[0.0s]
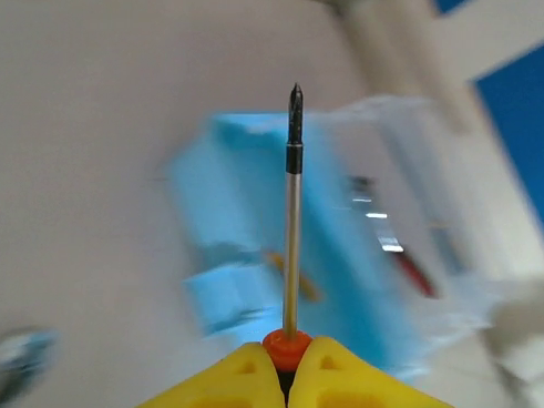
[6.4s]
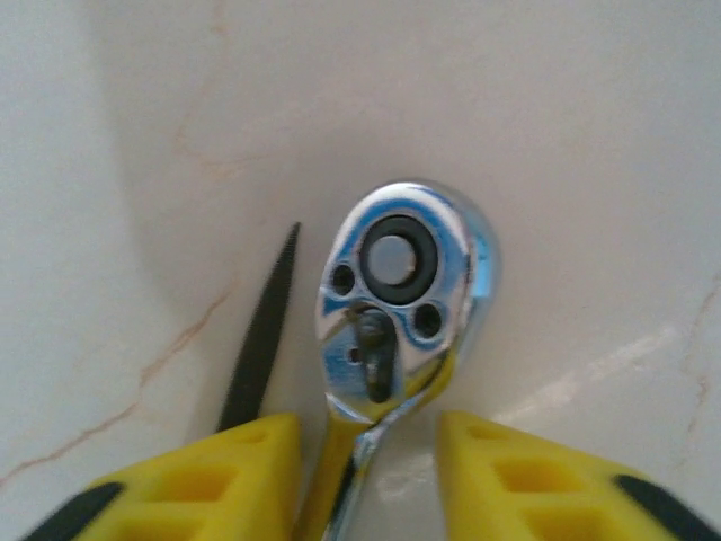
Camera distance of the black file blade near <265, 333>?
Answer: Roughly 8.8 centimeters.
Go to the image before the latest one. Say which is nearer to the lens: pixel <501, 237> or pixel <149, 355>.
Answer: The closer one is pixel <149, 355>.
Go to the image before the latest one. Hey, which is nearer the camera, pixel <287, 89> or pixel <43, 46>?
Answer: Pixel <43, 46> is nearer the lens.
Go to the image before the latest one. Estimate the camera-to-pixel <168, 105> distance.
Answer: Looks like 39.9 centimeters.
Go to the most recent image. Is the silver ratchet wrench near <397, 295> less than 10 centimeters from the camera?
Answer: Yes
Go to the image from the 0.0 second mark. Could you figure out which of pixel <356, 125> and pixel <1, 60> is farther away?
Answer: Pixel <356, 125> is the more distant one.
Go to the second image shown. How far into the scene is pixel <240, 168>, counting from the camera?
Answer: 8.2 centimeters from the camera.
